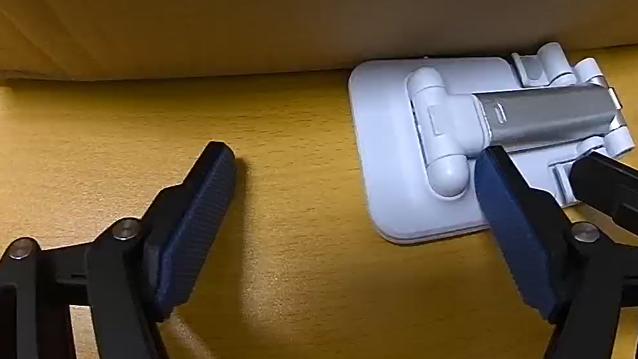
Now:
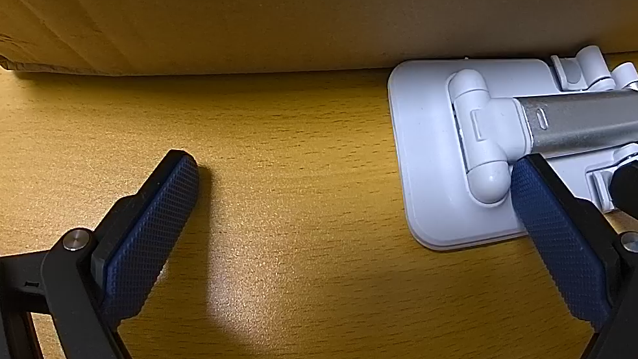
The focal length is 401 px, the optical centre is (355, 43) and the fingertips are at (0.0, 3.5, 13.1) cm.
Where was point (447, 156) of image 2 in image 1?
[407, 151]
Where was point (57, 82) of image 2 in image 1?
[32, 88]
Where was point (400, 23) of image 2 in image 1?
[353, 23]
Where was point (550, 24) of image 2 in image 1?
[509, 22]
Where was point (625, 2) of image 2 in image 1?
out of view
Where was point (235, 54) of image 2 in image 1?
[198, 57]
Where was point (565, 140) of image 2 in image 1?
[524, 134]
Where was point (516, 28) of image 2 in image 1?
[475, 27]
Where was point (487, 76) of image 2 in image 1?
[445, 73]
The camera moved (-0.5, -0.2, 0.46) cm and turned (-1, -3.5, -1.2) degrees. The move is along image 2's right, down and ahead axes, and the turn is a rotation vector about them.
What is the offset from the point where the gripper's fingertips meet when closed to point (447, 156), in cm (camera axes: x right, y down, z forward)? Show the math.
In image 1: (407, 151)
Lens distortion: too large to triangulate
Depth ≈ 11.2 cm
Right of the camera ≈ 2.7 cm
Down from the camera ≈ 3.3 cm
Offset = (right, down, depth) - fingertips = (2.7, 3.3, 11.2) - (0.0, 3.5, 13.1) = (2.7, -0.2, -1.9) cm
Would the fingertips close on that exact spot? maybe
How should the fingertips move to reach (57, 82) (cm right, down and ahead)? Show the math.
In image 1: (32, 88)
Lens distortion: too large to triangulate
Depth ≈ 12.3 cm
Right of the camera ≈ -11.6 cm
Down from the camera ≈ 1.5 cm
Offset = (right, down, depth) - fingertips = (-11.6, 1.5, 12.3) - (0.0, 3.5, 13.1) = (-11.6, -2.0, -0.8) cm
Would the fingertips close on that exact spot? no
